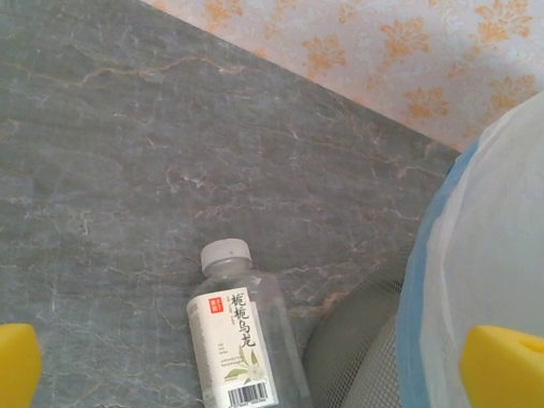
What's the length of the vector from the white label at (232, 350) to the point at (417, 166)? approximately 346 mm
What distance is the white label at (232, 350) from the camera at? approximately 292 mm
The point at (511, 208) is it farther from camera than the point at (138, 53)? Reply YES or NO. NO
Tell me the distance between the camera and the point at (417, 166). approximately 530 mm
Who's farther from the camera here, the point at (261, 8) or the point at (124, 186)? the point at (261, 8)
Tell me the distance from the viewpoint to the point at (331, 255). approximately 420 mm
If you measured straight from the point at (124, 186) to the point at (511, 208) with a ruler, what would you get? approximately 307 mm
Depth estimate for the point at (72, 113), please. approximately 393 mm
